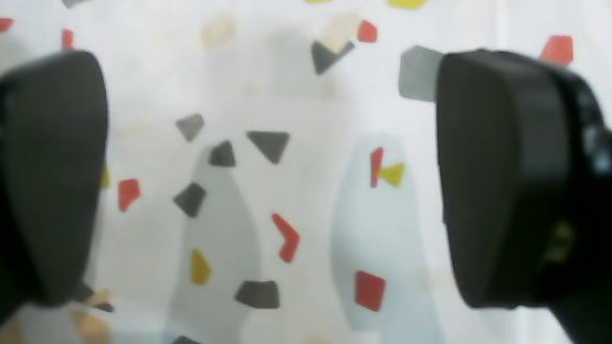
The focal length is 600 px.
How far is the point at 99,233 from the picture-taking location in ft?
0.50

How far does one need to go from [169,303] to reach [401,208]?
61mm

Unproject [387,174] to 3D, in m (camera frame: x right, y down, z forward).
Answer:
(0.020, 0.000, 0.148)

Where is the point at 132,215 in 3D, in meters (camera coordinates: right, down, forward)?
(-0.044, 0.011, 0.152)

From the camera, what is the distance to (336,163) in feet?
0.49

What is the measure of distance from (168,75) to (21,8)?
0.04 meters

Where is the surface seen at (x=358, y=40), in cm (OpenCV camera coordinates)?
(1.3, -3.4, 15.0)

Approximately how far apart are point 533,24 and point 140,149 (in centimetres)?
10.3

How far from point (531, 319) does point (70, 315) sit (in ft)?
0.37

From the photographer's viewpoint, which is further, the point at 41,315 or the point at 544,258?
the point at 41,315

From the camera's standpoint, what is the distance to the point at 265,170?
0.15 meters

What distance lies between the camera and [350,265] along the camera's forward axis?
0.15 meters

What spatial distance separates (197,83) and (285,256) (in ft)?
0.16

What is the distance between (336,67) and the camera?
150 mm

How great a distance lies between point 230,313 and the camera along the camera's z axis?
149mm

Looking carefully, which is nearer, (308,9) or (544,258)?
(544,258)

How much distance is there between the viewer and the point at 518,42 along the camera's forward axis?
14.9 cm

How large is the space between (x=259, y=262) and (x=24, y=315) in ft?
0.20

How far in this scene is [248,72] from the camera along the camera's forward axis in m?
0.15

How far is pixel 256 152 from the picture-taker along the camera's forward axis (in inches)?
5.92
